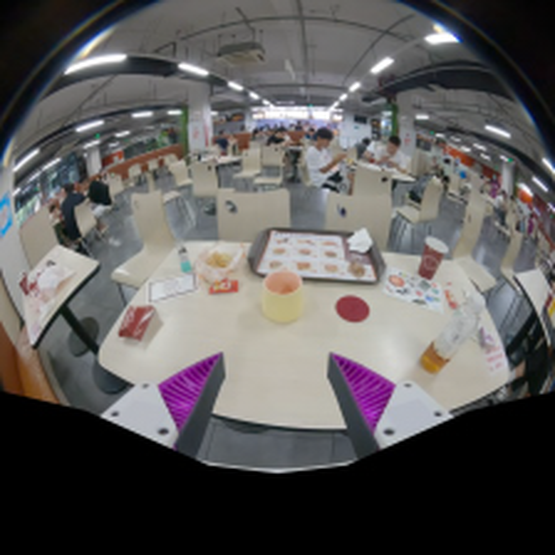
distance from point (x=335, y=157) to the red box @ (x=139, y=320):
266.4 cm
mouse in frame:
no
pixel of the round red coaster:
(x=353, y=310)
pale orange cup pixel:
(x=283, y=296)
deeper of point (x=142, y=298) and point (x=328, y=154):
point (x=328, y=154)
